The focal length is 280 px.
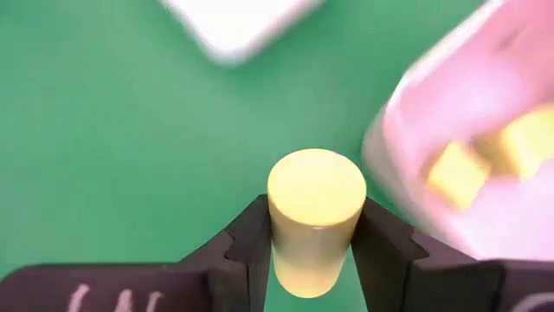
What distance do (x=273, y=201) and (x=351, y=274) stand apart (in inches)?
5.12

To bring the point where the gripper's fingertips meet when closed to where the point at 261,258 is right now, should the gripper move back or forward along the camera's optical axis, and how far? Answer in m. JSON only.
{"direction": "back", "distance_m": 0.027}

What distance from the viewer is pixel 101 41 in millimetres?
193

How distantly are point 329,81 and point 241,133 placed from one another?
0.070 m

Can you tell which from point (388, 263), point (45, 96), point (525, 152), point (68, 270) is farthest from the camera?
point (45, 96)

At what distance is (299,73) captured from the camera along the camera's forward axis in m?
0.191

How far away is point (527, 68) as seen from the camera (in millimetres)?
187

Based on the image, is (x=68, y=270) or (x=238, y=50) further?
(x=238, y=50)

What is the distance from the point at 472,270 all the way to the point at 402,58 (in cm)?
18.0

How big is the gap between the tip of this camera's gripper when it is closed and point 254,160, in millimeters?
85

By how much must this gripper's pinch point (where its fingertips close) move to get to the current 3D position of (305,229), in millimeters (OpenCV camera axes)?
(-3, 1, -32)

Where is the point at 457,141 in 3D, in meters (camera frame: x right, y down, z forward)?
(0.118, -0.010, 0.184)

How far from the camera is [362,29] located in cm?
19.2

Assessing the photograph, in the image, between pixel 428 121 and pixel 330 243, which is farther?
pixel 428 121

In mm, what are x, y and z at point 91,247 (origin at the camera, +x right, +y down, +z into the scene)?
(-126, 60, 186)

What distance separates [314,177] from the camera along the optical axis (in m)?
0.087

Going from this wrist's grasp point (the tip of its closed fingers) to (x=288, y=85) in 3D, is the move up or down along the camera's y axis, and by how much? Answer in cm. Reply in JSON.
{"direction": "up", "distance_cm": 6.7}

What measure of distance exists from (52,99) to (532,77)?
0.327 meters

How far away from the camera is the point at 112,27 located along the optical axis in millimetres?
193

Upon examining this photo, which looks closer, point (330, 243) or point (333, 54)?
point (330, 243)

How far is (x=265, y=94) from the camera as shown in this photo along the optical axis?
19.0 cm

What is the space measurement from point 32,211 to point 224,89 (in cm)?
15.4

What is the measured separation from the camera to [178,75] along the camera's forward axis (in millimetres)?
191

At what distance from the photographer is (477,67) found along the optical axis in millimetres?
186

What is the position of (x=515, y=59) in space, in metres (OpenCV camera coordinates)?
(0.160, -0.066, 0.187)

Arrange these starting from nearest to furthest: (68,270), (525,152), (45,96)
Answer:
1. (68,270)
2. (525,152)
3. (45,96)

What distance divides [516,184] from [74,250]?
0.299 metres
